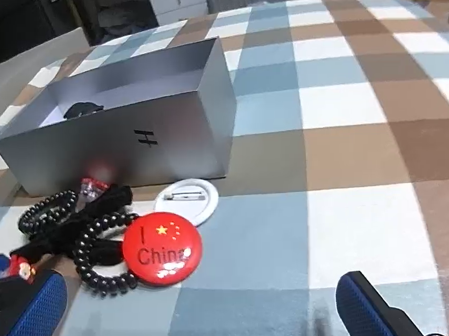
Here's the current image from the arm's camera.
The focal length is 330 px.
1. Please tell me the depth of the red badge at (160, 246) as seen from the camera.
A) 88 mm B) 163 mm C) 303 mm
B
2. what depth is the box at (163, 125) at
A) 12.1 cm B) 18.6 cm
B
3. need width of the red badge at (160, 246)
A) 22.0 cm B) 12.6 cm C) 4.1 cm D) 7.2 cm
C
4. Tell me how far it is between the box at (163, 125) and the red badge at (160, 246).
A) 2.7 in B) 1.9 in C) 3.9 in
A
